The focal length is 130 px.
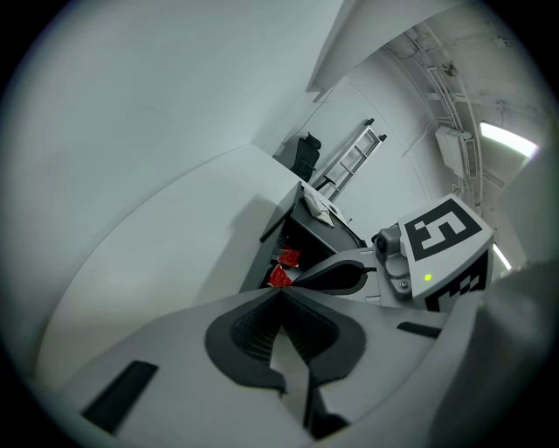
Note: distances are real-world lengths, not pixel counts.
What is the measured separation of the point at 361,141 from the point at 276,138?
155.7 cm

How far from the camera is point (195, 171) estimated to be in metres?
0.222

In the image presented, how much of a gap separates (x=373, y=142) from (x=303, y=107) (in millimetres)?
1504

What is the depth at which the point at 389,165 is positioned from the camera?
200.7 centimetres

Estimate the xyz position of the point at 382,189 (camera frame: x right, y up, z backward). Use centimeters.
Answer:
(212.1, 69.0, -230.7)

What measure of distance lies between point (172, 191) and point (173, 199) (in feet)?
0.054

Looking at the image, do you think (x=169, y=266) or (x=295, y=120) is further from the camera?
(x=295, y=120)

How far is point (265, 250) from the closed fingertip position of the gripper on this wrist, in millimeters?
67

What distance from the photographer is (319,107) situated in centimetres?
156.7

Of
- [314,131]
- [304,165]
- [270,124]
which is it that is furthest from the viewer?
[314,131]

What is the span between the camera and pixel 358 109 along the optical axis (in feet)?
5.040

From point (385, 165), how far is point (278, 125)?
2.232 meters

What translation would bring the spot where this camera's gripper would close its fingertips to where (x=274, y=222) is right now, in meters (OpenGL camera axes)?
(-0.016, 0.053, -0.088)

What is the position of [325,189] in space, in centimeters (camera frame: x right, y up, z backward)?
(86.8, 63.7, -242.1)

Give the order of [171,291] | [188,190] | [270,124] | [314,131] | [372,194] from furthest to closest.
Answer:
[372,194]
[314,131]
[270,124]
[188,190]
[171,291]

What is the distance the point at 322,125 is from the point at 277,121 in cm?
134.1

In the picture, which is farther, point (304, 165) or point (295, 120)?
point (304, 165)

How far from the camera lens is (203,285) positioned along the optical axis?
0.124m

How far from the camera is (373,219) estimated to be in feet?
9.088

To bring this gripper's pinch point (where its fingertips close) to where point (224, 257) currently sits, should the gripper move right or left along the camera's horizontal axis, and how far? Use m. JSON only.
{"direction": "left", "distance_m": 0.081}

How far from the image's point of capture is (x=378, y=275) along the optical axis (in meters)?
0.105

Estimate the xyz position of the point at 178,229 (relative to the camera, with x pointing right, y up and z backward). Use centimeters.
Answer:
(-12.8, -0.9, -14.2)

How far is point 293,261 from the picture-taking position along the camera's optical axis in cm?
20.4

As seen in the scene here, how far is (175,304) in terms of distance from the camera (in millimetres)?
95

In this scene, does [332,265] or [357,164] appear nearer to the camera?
[332,265]

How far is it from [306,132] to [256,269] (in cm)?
229.3
